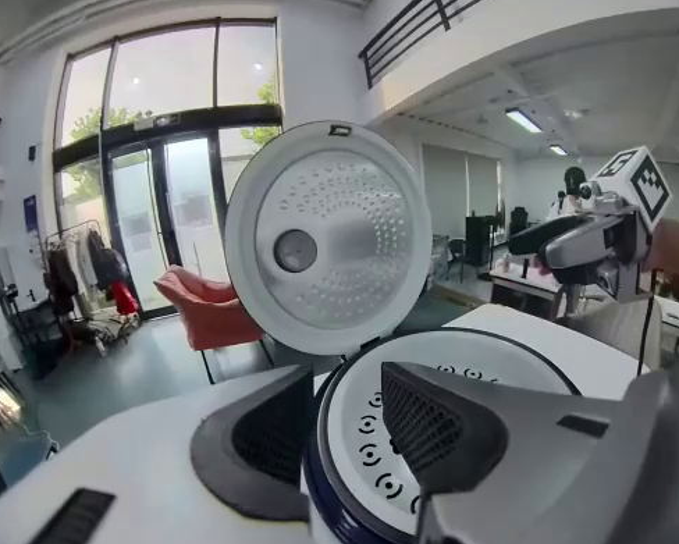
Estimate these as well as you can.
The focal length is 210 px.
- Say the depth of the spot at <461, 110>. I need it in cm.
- 253.2 centimetres
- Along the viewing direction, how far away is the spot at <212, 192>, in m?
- 2.449 metres
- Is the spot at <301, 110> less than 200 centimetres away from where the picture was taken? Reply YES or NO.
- NO
